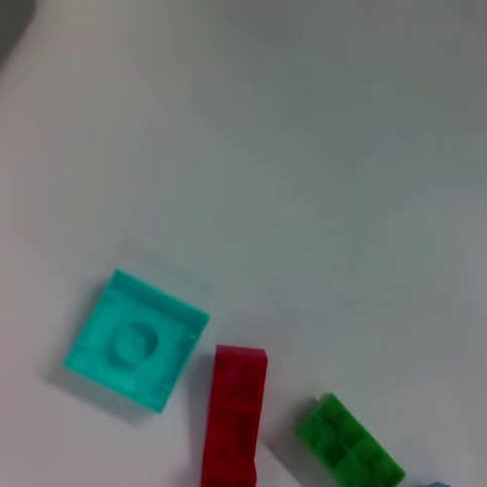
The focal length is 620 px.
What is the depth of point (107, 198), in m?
0.20
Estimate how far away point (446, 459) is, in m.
0.19
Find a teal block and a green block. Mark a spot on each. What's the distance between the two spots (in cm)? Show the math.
Teal block: pixel (136, 342), depth ≈ 18.2 cm
Green block: pixel (330, 431), depth ≈ 18.4 cm
Gap across the image ≈ 6.3 cm
Depth gap = 18.4 − 18.2 = 0.2 cm
Distance = √(gap across the image² + depth gap²) = √(6.3² + 0.2²) = 6.3 cm
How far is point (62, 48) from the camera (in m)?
0.20
